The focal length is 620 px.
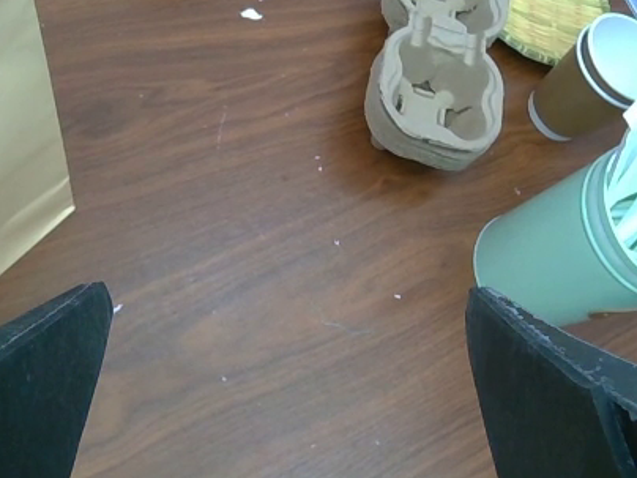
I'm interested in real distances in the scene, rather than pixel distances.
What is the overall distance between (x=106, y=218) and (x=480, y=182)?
0.323 metres

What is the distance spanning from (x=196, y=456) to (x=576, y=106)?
1.409ft

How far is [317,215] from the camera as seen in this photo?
496 millimetres

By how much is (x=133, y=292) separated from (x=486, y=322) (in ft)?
1.129

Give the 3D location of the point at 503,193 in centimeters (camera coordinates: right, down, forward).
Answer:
(17.0, -4.2, 56.1)

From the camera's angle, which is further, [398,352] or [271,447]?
[398,352]

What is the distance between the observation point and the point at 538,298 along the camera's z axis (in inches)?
18.54

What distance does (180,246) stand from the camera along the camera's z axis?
0.454 metres

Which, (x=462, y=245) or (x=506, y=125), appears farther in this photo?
(x=506, y=125)

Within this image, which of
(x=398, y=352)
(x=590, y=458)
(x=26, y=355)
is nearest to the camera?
(x=590, y=458)

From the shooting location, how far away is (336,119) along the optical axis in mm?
528

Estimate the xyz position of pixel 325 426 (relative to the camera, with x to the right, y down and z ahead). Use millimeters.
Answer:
(5, 134, 449)

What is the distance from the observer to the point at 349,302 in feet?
1.582

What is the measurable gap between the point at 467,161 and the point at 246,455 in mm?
272

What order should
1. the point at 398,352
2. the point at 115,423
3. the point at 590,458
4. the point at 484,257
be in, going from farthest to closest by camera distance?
the point at 484,257, the point at 398,352, the point at 115,423, the point at 590,458

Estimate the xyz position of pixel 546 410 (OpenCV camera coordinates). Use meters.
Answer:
(0.037, 0.028, 0.101)

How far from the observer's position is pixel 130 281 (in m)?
0.436

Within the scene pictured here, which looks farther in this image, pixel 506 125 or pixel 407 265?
pixel 506 125

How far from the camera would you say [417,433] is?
1.538 ft

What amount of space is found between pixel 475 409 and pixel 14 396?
43.7cm

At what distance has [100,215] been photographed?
0.442 meters

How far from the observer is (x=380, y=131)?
1.540ft

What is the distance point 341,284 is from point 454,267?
0.343 ft
